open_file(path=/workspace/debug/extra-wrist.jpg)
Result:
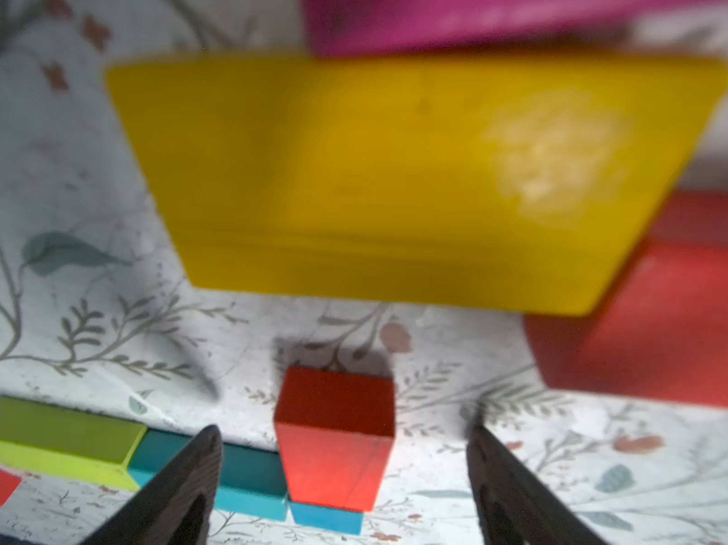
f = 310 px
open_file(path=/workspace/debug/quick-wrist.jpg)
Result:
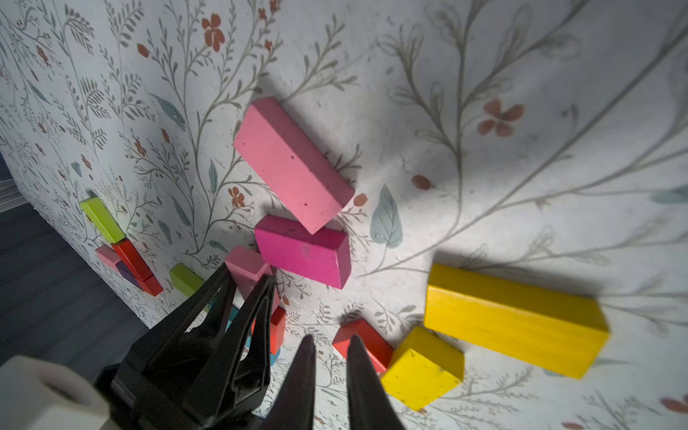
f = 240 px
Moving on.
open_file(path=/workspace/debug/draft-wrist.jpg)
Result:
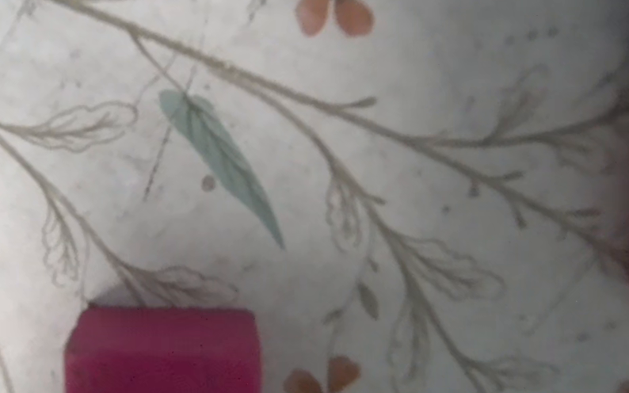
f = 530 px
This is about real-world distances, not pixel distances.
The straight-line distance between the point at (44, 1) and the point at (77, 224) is 3 cm.
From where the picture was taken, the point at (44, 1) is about 7 cm away.
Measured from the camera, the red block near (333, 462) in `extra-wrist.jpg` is 8 cm away.
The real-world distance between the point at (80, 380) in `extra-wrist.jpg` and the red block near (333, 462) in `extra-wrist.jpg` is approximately 9 cm.
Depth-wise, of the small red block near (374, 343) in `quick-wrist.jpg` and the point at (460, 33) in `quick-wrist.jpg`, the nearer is the point at (460, 33) in `quick-wrist.jpg`.
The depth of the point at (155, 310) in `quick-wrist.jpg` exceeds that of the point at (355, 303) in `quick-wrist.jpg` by 32 cm.
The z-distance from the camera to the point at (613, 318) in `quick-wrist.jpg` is 9 cm.
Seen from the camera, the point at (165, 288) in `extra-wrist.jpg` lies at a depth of 7 cm.
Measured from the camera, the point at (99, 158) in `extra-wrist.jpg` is 5 cm away.
